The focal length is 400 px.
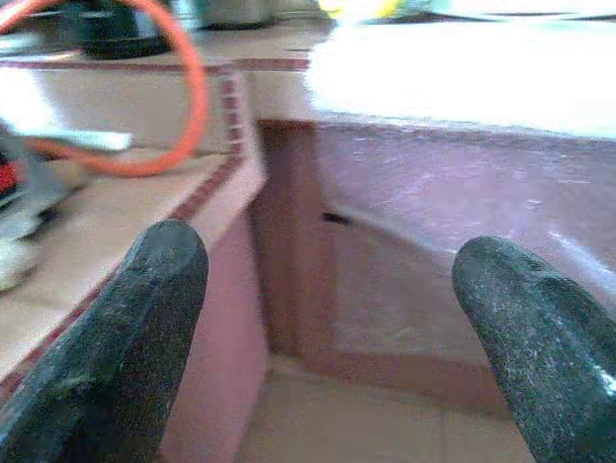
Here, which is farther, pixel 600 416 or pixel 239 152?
pixel 239 152

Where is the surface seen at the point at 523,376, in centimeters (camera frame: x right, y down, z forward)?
(4.0, 2.7, 7.5)

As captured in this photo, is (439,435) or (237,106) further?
(439,435)

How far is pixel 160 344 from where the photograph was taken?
0.071 metres

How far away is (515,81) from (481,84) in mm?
34

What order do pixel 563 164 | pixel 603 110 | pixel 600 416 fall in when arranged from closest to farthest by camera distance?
pixel 600 416 → pixel 603 110 → pixel 563 164

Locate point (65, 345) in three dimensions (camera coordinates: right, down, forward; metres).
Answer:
(-0.037, 0.017, 0.061)

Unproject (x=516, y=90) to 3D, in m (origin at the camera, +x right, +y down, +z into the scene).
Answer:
(0.217, -0.146, 0.411)

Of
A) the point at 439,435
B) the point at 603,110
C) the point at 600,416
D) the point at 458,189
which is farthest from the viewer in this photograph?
the point at 439,435

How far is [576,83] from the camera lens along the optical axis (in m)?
0.395

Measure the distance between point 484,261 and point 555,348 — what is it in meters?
0.027

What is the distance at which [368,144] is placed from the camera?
0.503 meters

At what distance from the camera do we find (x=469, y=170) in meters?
0.483

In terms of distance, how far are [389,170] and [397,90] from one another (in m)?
0.110

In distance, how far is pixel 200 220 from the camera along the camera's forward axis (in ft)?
1.430

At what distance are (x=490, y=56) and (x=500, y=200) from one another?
0.172 metres

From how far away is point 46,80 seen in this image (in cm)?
54.9

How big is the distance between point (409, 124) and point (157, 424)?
17.71 inches

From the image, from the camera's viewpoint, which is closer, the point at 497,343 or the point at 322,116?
the point at 497,343

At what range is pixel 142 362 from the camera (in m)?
0.065

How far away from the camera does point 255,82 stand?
0.512m

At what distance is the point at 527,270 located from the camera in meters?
0.079

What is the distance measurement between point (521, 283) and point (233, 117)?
47.5 cm
